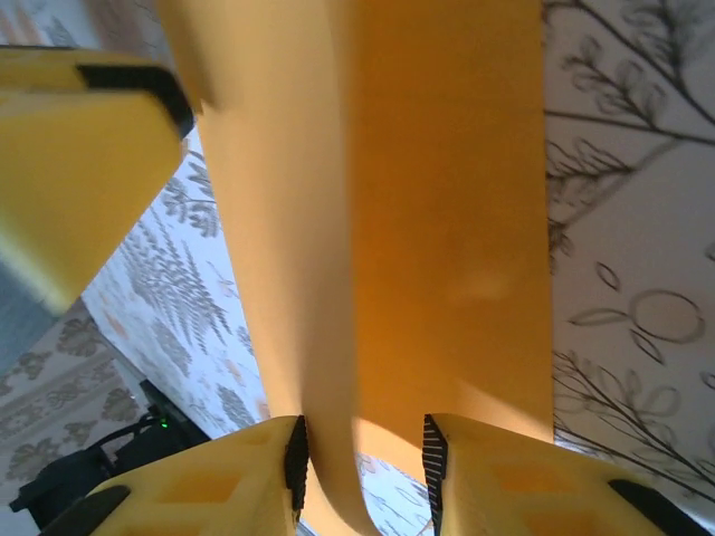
Say the depth of the paper at pixel (447, 201). Answer in inches. Number only. Answer: 3.2
Based on this photo, what's the distance between the surface at (544, 270) and the paper at pixel (447, 201), in inches? Number only. Answer: 0.8
Tell me how far into the scene the surface at (151, 404) sits, measured from the camera. Answer in inches. Number only. Answer: 20.2
Is the surface at (236, 198) or the surface at (449, 283) the nearer one? Answer: surface at (449, 283)
Work out how far the surface at (489, 171) is from the camera's viewpoint. Answer in inches. Number only. Answer: 2.9
The surface at (460, 280) closer than the surface at (217, 121)? Answer: Yes.
How far is the surface at (544, 270) from me, looking through this camera, in inches? Number only. Answer: 2.9
